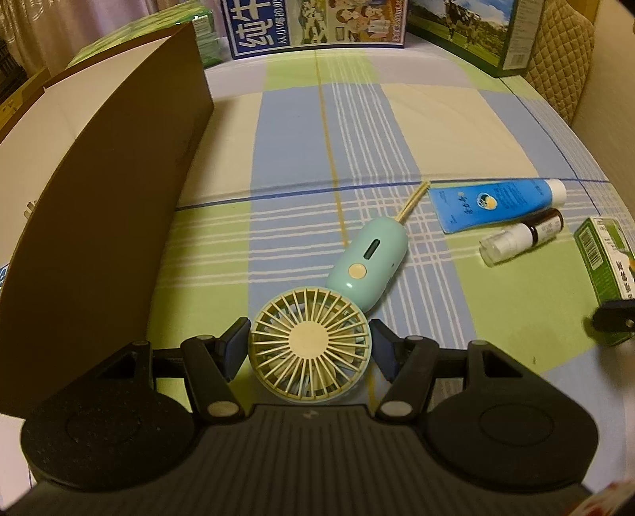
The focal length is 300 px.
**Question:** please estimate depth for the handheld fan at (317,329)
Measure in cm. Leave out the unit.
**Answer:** 13.7

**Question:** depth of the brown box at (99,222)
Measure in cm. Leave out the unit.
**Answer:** 13.6

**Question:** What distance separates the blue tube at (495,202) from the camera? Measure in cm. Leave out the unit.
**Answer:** 21.3

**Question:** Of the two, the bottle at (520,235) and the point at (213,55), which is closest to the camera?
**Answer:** bottle at (520,235)

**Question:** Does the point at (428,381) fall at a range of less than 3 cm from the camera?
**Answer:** nope

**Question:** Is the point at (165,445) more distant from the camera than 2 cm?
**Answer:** yep

